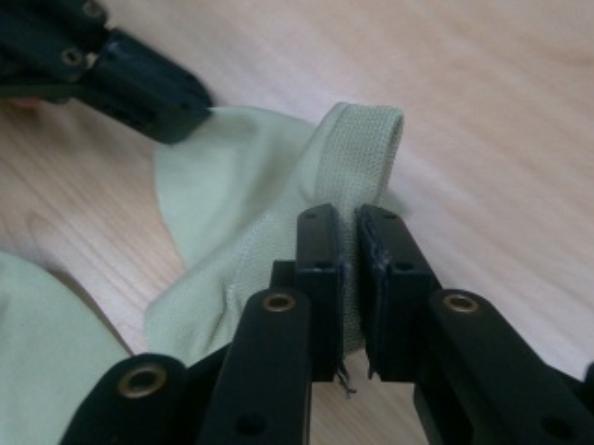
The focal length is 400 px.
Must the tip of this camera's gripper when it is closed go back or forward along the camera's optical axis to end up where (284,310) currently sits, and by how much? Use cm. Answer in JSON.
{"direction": "back", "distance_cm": 4.3}

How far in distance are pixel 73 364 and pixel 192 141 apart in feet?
0.30

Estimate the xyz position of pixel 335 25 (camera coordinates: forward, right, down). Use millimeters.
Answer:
(188, 18, -93)

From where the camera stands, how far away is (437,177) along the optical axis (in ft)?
0.53

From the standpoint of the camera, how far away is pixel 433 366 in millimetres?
71

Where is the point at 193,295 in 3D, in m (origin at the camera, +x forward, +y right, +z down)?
(0.135, -0.034, 0.024)

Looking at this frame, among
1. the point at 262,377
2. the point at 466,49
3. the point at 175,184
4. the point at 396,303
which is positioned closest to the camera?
the point at 262,377

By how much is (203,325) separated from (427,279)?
82 millimetres

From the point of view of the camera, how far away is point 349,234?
0.10 meters

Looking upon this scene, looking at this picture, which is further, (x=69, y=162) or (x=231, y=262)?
(x=69, y=162)

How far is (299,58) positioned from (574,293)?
147 mm

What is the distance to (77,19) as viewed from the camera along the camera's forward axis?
132mm

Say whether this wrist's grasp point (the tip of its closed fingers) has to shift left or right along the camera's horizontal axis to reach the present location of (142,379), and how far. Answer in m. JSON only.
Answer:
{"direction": "left", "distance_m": 0.034}

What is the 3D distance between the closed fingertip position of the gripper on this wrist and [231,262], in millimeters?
43

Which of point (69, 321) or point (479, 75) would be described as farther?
point (479, 75)

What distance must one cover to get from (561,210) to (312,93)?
112 millimetres

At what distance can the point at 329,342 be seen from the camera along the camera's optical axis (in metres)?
0.07

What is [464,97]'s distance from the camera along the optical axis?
0.17m

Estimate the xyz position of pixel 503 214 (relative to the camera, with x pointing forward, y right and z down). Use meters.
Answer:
(0.155, 0.081, -0.003)

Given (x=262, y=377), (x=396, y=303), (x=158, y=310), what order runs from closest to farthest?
(x=262, y=377)
(x=396, y=303)
(x=158, y=310)

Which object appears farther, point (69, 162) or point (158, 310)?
point (69, 162)

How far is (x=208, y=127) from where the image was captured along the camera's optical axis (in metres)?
0.17

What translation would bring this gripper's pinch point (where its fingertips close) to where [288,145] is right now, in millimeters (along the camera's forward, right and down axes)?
(51, -15, -38)

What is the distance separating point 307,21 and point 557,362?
0.17 m

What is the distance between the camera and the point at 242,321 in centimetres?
6.7

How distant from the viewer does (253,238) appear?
0.14 metres

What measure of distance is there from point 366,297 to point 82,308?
0.11 meters
